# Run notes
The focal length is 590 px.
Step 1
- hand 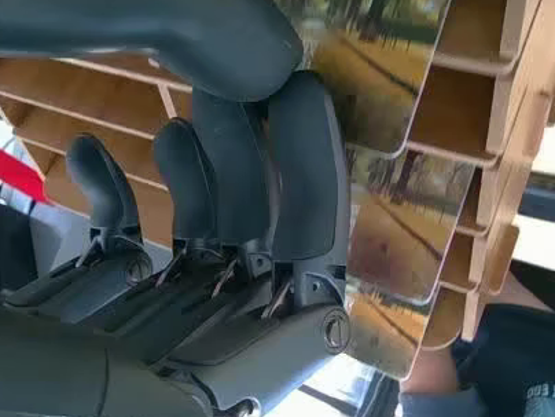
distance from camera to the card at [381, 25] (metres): 0.105
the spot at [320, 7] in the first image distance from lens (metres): 0.111
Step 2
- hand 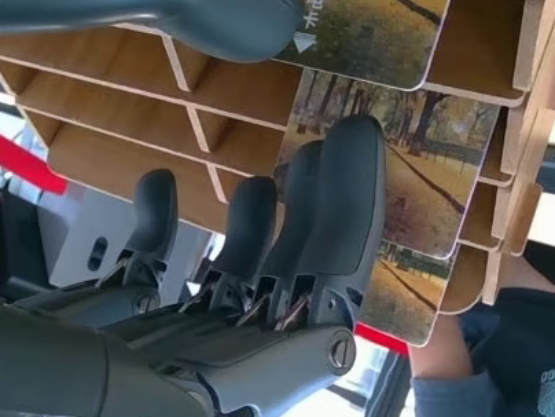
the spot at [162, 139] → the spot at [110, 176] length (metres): 0.037
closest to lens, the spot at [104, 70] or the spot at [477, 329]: spot at [104, 70]
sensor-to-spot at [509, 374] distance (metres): 0.582
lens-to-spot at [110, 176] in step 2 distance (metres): 0.210
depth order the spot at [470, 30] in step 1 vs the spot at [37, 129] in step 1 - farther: spot at [37, 129] in step 1
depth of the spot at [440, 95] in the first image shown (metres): 0.123
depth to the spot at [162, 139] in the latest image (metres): 0.183
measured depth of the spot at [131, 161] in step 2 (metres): 0.208
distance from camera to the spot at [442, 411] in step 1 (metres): 0.547
